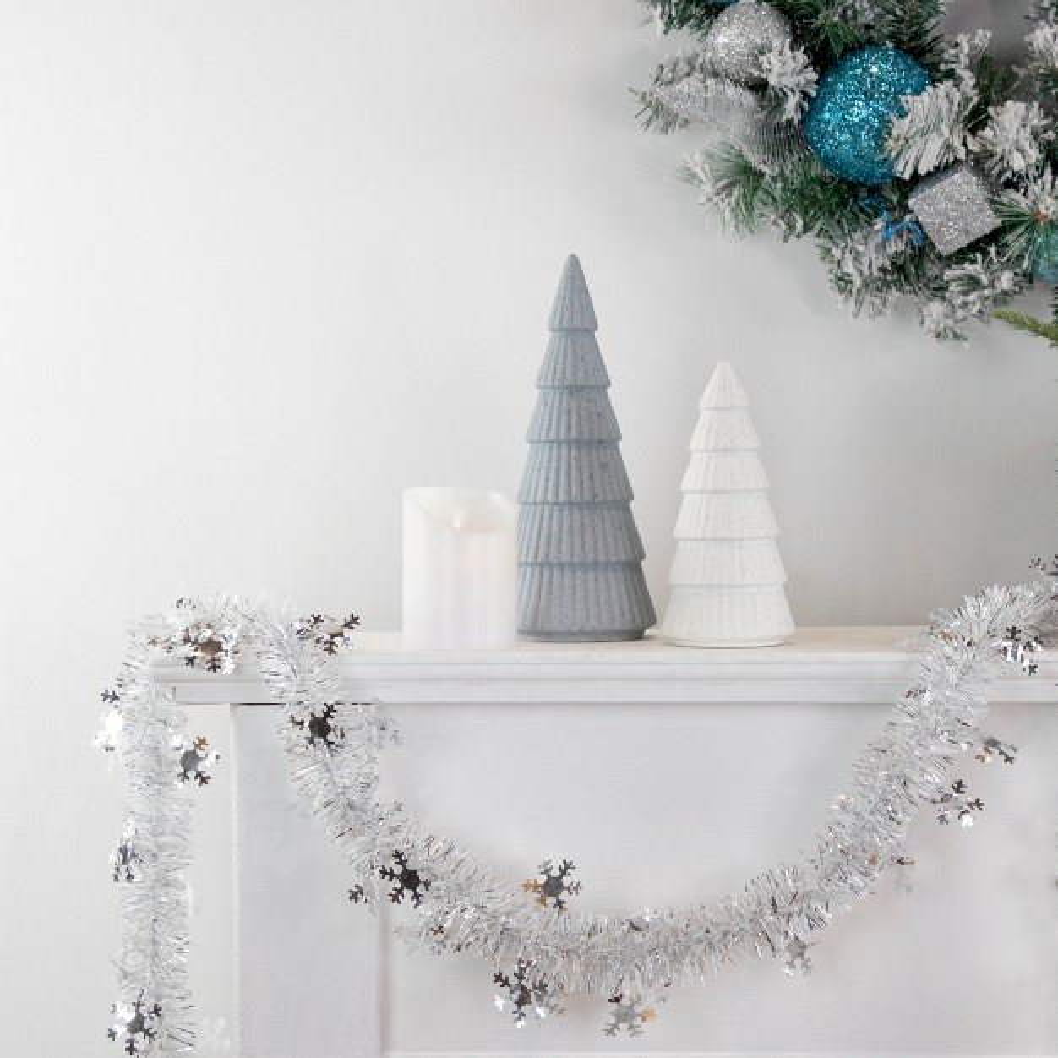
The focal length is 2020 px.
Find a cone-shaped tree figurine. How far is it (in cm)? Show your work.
Location: (578, 492)
Edges: (568, 259), (585, 641)
Span in the image = √((585 − 568)² + (641 − 259)²) = 382 px
Real span ≈ 25.8 cm
Distance = focal length × real span ÷ span in the image = 2020 × 25.8 ÷ 382 = 136.4 cm
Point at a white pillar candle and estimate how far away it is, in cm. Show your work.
Location: (458, 570)
Edges: (457, 489), (462, 646)
Span in the image = √((462 − 457)² + (646 − 489)²) = 157 px
Real span ≈ 10.2 cm
Distance = focal length × real span ÷ span in the image = 2020 × 10.2 ÷ 157 = 131.2 cm
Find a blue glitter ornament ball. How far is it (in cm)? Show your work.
Location: (861, 112)
Edges: (835, 173), (889, 48)
Span in the image = √((889 − 835)² + (173 − 48)²) = 136 px
Real span ≈ 9.5 cm
Distance = focal length × real span ÷ span in the image = 2020 × 9.5 ÷ 136 = 141.1 cm
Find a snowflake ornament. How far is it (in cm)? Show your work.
Location: (526, 996)
Edges: (492, 979), (563, 1013)
Span in the image = √((563 − 492)² + (1013 − 979)²) = 79 px
Real span ≈ 5.0 cm
Distance = focal length × real span ÷ span in the image = 2020 × 5.0 ÷ 79 = 127.8 cm
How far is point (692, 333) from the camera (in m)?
1.522
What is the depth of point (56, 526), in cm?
154.6
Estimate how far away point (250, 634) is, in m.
1.282
